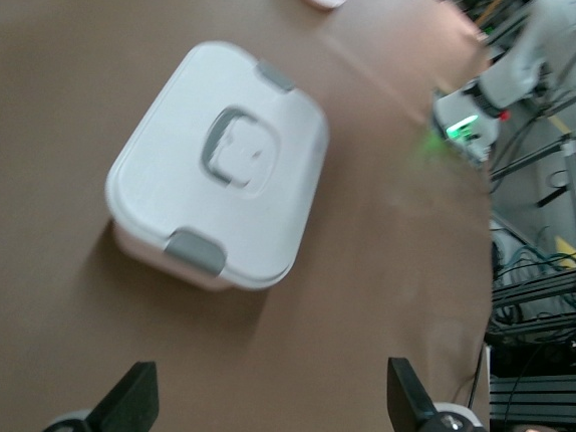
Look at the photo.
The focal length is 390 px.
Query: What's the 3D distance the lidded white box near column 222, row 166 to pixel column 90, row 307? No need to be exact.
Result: 25cm
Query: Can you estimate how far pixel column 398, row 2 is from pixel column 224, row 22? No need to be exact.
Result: Approximately 77cm.
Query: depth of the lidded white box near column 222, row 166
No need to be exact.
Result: Its depth is about 49cm.
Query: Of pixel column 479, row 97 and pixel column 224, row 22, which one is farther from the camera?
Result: The farther one is pixel column 479, row 97.
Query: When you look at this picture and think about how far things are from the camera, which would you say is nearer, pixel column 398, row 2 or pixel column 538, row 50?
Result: Pixel column 538, row 50 is the nearer one.
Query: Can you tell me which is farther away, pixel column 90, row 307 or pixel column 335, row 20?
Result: Pixel column 335, row 20, it's more distant.
